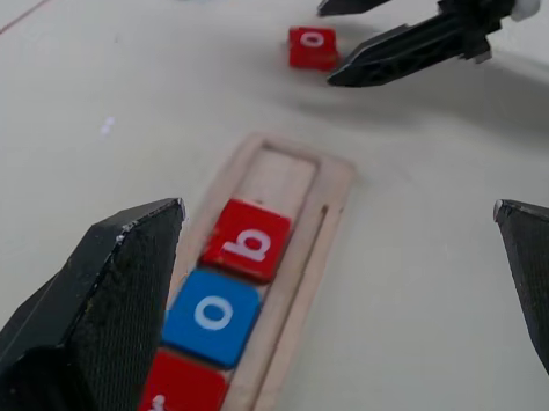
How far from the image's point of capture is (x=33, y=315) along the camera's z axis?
63 millimetres

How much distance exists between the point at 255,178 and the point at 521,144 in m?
0.16

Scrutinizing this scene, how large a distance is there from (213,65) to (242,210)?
0.11 m

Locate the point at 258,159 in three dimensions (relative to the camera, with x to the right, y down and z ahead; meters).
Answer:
(-0.008, -0.024, 0.237)

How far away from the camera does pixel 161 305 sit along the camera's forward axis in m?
0.09

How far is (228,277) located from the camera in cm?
19.5

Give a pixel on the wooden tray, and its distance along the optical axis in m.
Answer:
[297,240], 0.211 m

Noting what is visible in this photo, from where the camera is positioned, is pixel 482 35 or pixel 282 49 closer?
pixel 482 35

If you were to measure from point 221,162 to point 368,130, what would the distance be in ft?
0.28

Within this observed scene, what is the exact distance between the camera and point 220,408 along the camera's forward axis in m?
0.17

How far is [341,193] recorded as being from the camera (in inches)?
8.97

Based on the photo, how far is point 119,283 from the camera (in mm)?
71

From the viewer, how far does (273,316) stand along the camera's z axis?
190mm

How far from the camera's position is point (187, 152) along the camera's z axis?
23.8cm

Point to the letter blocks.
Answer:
(216, 316)

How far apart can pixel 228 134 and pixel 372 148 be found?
0.259 ft

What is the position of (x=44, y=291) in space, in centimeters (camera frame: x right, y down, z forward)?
(-3.3, 1.2, 6.8)

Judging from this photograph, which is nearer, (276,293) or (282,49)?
(276,293)

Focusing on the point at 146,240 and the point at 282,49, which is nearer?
the point at 146,240
